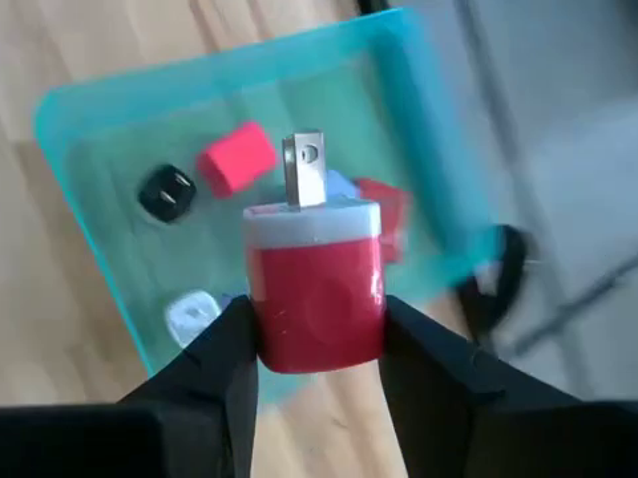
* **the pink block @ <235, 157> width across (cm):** 3.2
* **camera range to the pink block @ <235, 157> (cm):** 26.0
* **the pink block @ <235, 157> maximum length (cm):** 4.8
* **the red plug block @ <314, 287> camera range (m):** 0.088
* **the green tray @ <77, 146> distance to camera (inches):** 10.0
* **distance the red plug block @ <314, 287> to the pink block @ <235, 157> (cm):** 18.5
